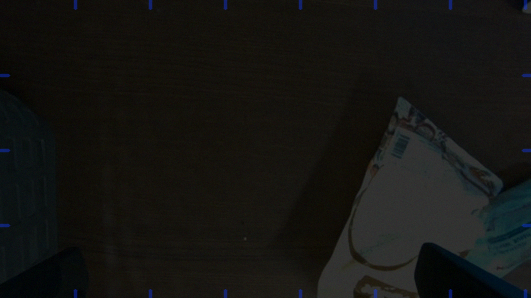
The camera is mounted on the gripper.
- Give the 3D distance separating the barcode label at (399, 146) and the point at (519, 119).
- 6.2 in
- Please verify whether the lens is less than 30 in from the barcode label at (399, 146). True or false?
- true
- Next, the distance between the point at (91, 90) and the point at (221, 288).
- 9.3 in
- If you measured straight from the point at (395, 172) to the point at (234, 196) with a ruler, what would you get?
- 6.3 in
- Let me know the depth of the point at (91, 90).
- 12.5 in
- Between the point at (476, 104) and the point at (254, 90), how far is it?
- 9.4 in
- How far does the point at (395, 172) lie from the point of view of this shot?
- 12.7 in
